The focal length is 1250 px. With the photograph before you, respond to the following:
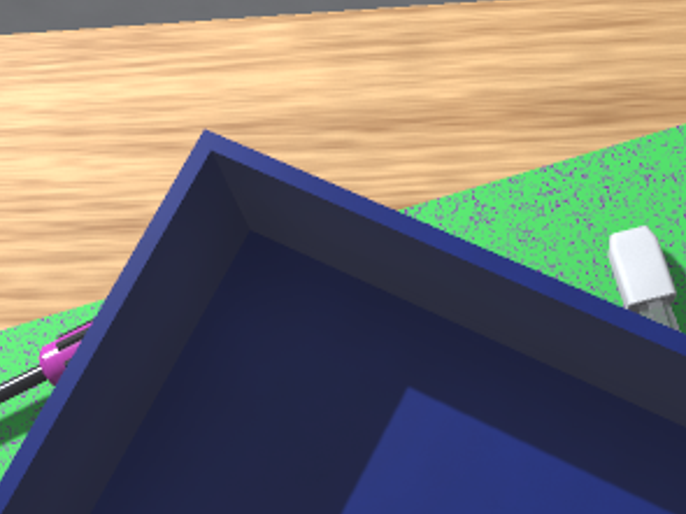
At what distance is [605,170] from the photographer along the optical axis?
527 mm

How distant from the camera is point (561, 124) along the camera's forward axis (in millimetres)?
538

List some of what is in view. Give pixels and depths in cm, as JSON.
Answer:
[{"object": "bin", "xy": [436, 473], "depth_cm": 48.8}, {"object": "plug", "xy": [642, 275], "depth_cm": 49.6}]

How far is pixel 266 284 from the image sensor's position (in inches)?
20.58

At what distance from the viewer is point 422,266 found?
0.461 meters

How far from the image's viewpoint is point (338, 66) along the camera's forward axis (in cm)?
56.0

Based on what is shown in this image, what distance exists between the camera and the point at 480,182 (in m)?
0.533
